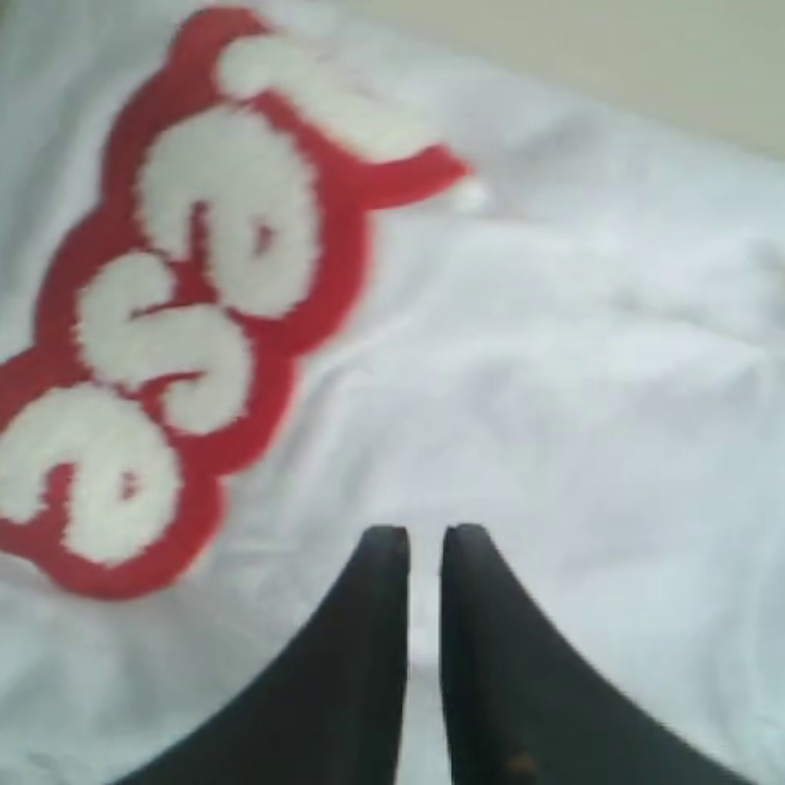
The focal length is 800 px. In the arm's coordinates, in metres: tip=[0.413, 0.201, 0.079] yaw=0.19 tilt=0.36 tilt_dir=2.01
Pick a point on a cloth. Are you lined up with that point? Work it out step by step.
Cloth: at (573, 367)
Going straight down, the gripper lands at: (445, 478)
Error right in the image: about 0.032 m
Error up in the image: about 0.030 m
Image right, in the arm's axes = (cos(yaw), sin(yaw)) = (cos(0.19), sin(0.19)) = (0.982, 0.189)
Image up, in the arm's axes = (-sin(yaw), cos(yaw)) = (-0.189, 0.982)
Move = error right * image right + error up * image up = 0.032 * (0.982, 0.189) + 0.030 * (-0.189, 0.982) = (0.026, 0.036) m
Target = tip + move = (0.413, 0.201) + (0.026, 0.036) = (0.439, 0.237) m
Distance to move = sqrt(0.026^2 + 0.036^2) = 0.044 m
Lined up (within 0.02 m)? 0.044 >= 0.02, so no
